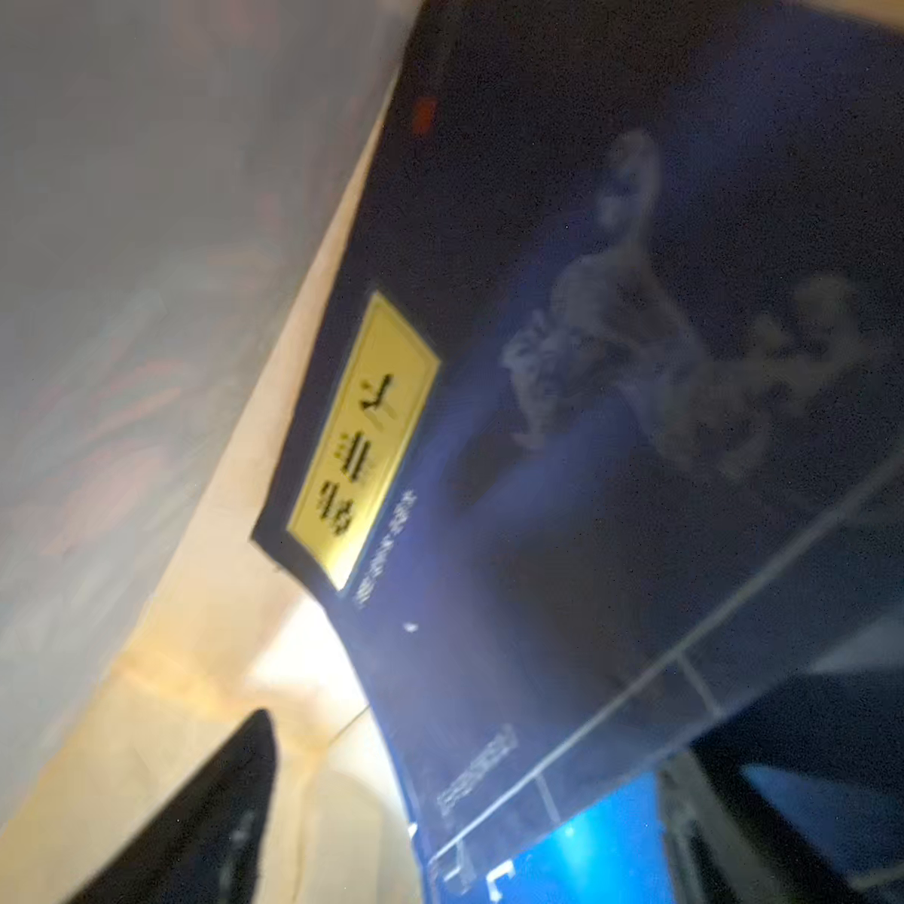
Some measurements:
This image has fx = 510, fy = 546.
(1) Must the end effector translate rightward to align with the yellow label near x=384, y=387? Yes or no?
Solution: No.
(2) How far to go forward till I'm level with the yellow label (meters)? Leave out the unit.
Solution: 0.050
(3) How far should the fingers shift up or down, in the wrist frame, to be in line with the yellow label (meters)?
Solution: 0.046 up
